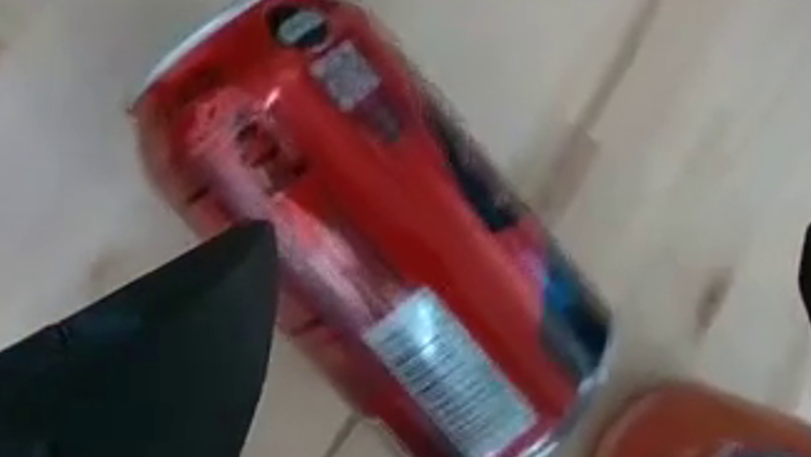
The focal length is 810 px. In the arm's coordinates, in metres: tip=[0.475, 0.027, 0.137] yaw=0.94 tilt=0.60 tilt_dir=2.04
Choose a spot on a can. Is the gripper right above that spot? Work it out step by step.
Can: pixel (442, 308)
Where the gripper would land: (459, 264)
Gap right in the picture: about -0.003 m
Gap up in the picture: about -0.008 m
Picture right, in the arm's axes = (cos(yaw), sin(yaw)) = (cos(0.94), sin(0.94)) = (0.590, 0.808)
Picture up, in the arm's axes = (-sin(yaw), cos(yaw)) = (-0.808, 0.590)
Move = gap right * picture right + gap up * picture up = -0.003 * (0.590, 0.808) + (-0.008) * (-0.808, 0.590) = (0.005, -0.007) m
Goal = tip + move = (0.475, 0.027) + (0.005, -0.007) = (0.480, 0.020) m
Distance to move = sqrt(0.005^2 + (-0.007)^2) = 0.009 m
Lined up (within 0.02 m)? 0.009 < 0.02, so yes
